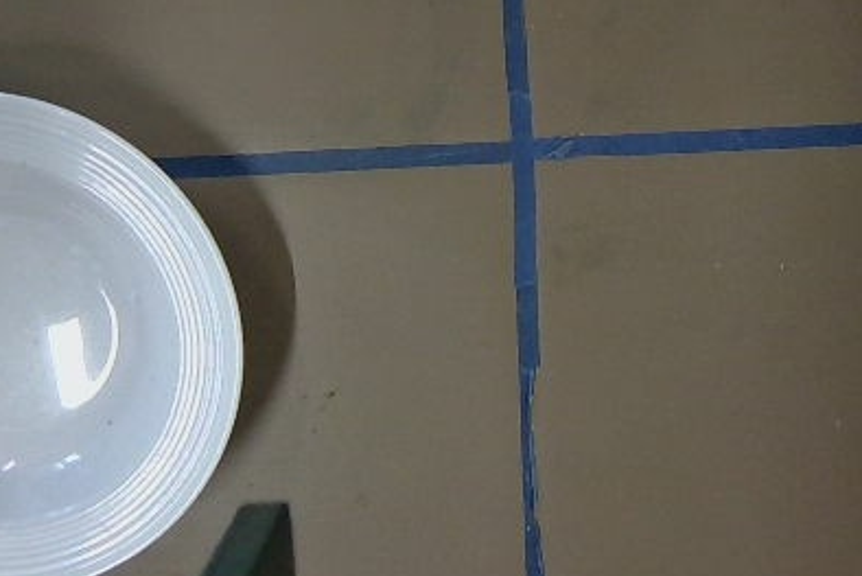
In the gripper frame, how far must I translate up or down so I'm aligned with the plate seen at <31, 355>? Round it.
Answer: 7 centimetres down
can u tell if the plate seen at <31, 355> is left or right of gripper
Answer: left
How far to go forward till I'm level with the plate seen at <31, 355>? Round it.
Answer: 30 centimetres
